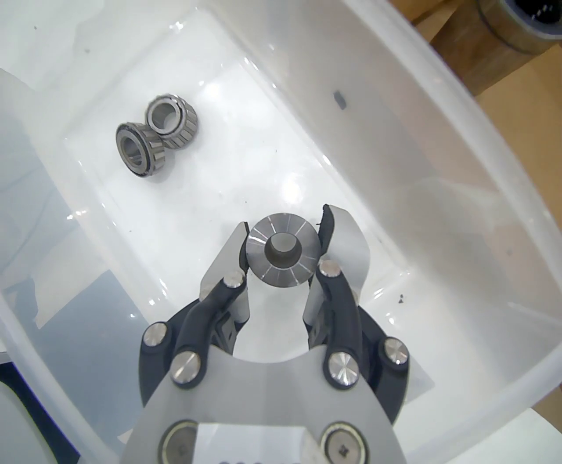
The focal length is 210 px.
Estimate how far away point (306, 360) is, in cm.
6.0
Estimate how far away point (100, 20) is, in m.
0.173
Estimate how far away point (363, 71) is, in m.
0.077
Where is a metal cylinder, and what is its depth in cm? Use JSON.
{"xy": [486, 39], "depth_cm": 8.9}
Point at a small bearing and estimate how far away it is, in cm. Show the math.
Position in the image: (168, 115)
Edge pixels: (155, 98), (191, 141)
Span in pixels = sqrt((191 - 155)^2 + (141 - 98)^2) = 56 px
Physical span ≈ 3.9 cm
Depth = focal length * physical span / span in pixels = 210 * 3.9 / 56 = 14.6 cm
